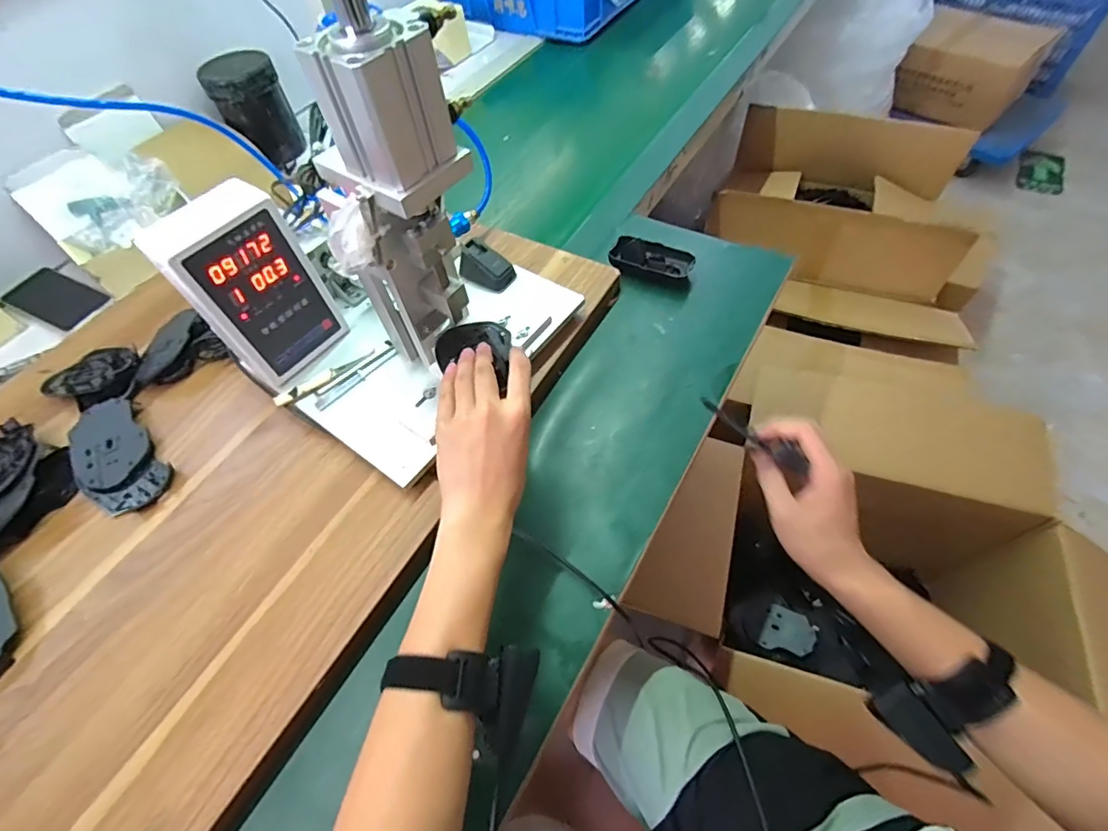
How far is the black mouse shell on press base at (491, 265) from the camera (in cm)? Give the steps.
Edge pixels: (461, 247), (514, 280)
Real size across the line of sight ≈ 7.6 cm
Size in pixels = √((514 − 461)² + (280 − 247)²) = 62 px
Focal length ≈ 510 px
Depth = focal length × real size ÷ size in pixels = 510 × 7.6 ÷ 62 = 62.5 cm
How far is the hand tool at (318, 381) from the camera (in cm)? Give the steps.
Edge pixels: (275, 404), (375, 354)
Real size across the line of sight ≈ 12.3 cm
Size in pixels = √((375 − 275)² + (404 − 354)²) = 112 px
Depth = focal length × real size ÷ size in pixels = 510 × 12.3 ÷ 112 = 56.0 cm
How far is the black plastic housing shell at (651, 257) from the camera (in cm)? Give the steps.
Edge pixels: (609, 250), (691, 271)
Real size across the line of sight ≈ 11.2 cm
Size in pixels = √((691 − 609)² + (271 − 250)²) = 85 px
Depth = focal length × real size ÷ size in pixels = 510 × 11.2 ÷ 85 = 67.2 cm
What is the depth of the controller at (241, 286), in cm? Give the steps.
Edge pixels: (189, 202), (323, 354)
Real size across the line of sight ≈ 20.9 cm
Size in pixels = √((323 − 189)² + (354 − 202)²) = 203 px
Depth = focal length × real size ÷ size in pixels = 510 × 20.9 ÷ 203 = 52.5 cm
